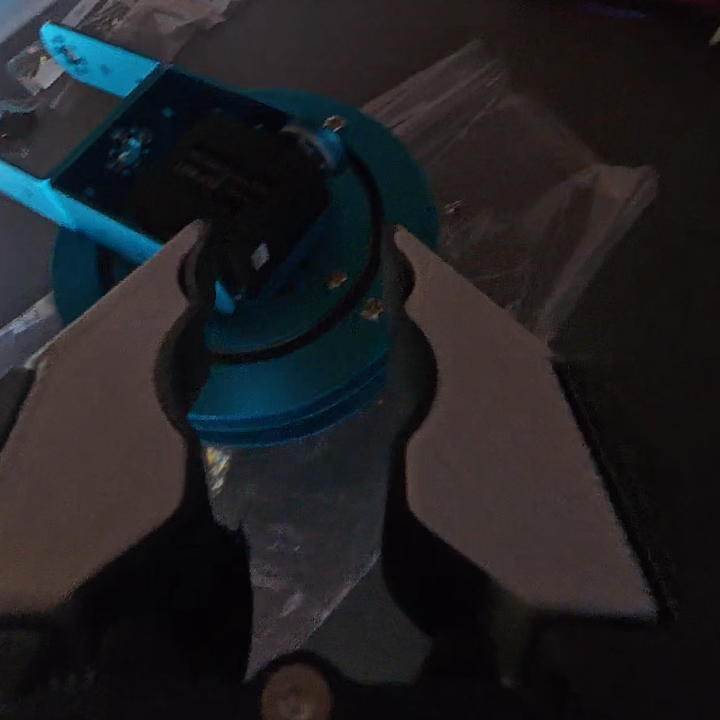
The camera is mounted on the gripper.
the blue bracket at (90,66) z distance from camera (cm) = 20.6
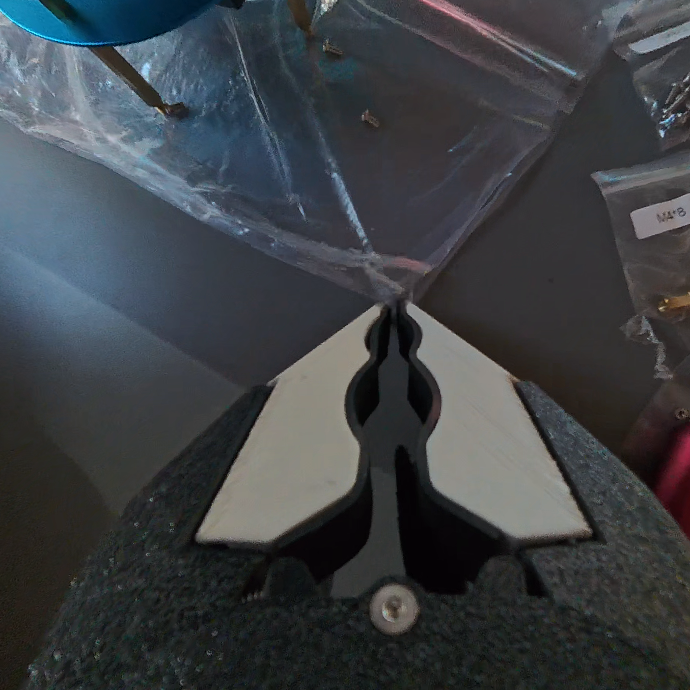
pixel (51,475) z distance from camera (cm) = 18.7
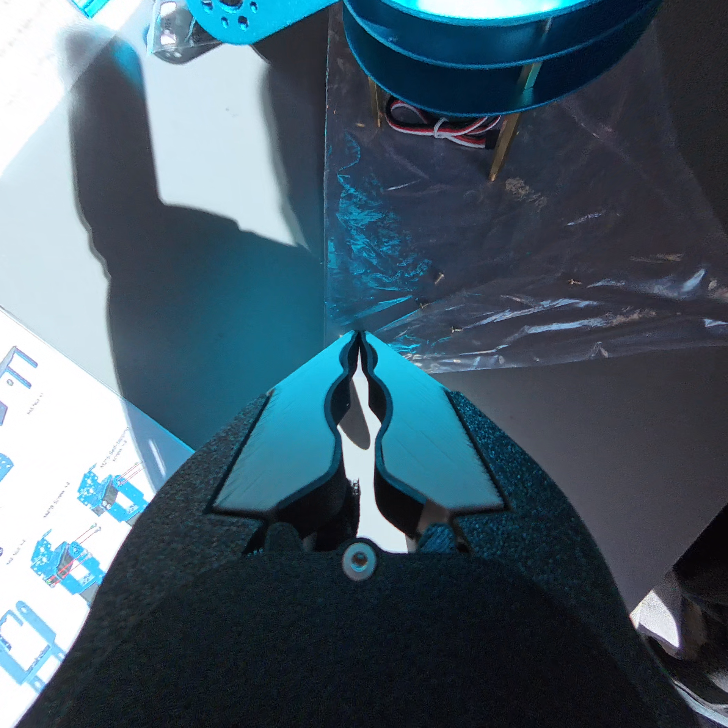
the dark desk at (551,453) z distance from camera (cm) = 13.6
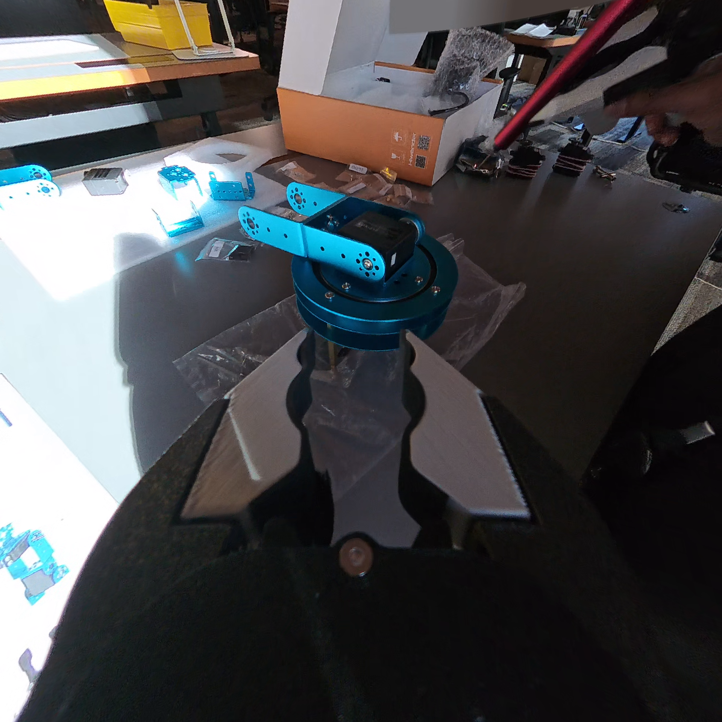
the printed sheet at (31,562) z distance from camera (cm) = 16.4
